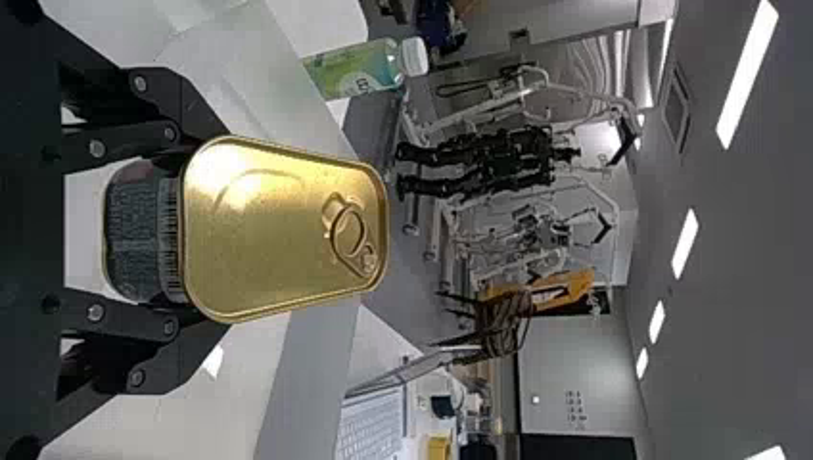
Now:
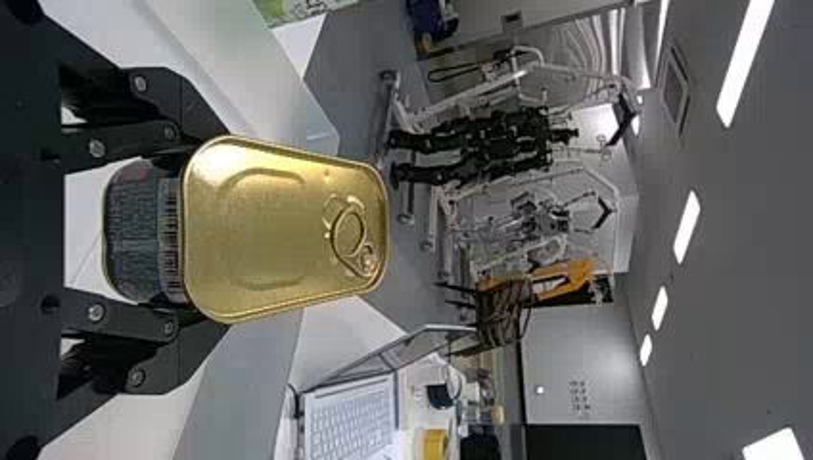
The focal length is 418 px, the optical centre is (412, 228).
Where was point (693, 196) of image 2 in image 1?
[691, 213]
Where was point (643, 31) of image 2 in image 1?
[647, 52]
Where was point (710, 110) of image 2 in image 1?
[710, 130]
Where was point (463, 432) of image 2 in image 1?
[462, 440]
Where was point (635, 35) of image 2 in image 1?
[640, 56]
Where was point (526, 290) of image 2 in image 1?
[525, 302]
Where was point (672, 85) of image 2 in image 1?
[673, 105]
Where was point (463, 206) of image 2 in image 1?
[465, 216]
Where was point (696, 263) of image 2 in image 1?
[695, 279]
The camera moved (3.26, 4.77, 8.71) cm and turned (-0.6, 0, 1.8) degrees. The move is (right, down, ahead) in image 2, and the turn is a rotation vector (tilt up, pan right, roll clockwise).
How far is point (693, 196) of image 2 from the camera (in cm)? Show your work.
Same point in image 1: (691, 213)
Lens distortion: small
Without the rotation = (691, 213) rotated by (0.6, 0, -1.8) degrees = (690, 200)
Shift in y = 200 - 196 = 4 px, too small to triangulate
Depth: about 450.3 cm
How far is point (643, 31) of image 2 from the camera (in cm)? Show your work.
Same point in image 1: (647, 52)
Lens distortion: small
Without the rotation = (647, 52) rotated by (0.6, 0, -1.8) degrees = (642, 39)
Shift in y = 39 - 31 = 8 px, too small to triangulate
Depth: about 501.7 cm
